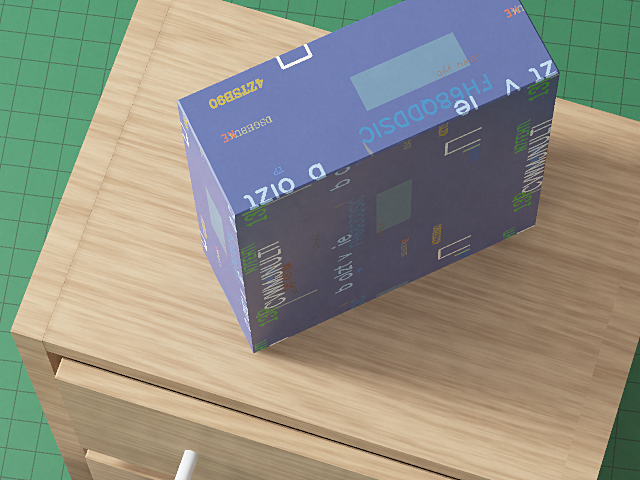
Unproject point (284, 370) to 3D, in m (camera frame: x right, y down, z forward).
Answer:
(-0.018, 0.067, 1.338)

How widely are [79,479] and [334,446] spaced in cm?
31.4

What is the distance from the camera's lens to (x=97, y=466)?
1.514 m

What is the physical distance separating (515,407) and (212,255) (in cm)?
17.2

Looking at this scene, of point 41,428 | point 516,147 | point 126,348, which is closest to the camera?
point 516,147

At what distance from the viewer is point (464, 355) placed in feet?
4.394

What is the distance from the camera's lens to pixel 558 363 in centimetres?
133.7

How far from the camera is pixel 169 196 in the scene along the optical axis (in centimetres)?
137.3

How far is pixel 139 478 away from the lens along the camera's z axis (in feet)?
4.946

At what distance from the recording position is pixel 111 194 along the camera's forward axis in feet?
4.507

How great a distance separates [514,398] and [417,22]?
0.235 metres

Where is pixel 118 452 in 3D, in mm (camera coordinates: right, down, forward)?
(-112, 119, 1466)

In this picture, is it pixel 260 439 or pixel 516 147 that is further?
pixel 260 439

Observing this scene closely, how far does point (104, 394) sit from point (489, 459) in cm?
20.3

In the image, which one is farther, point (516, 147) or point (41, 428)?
point (41, 428)

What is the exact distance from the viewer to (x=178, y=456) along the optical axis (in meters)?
1.429

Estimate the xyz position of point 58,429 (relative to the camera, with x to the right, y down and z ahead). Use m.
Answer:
(-0.151, 0.109, 1.511)

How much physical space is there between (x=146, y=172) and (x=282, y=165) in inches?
8.87

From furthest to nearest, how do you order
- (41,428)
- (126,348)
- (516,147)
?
(41,428)
(126,348)
(516,147)

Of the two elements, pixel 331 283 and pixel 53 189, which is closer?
pixel 331 283

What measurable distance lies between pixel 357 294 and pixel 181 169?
4.78 inches

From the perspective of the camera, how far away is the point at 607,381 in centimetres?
133.2

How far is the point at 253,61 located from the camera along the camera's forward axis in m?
1.399
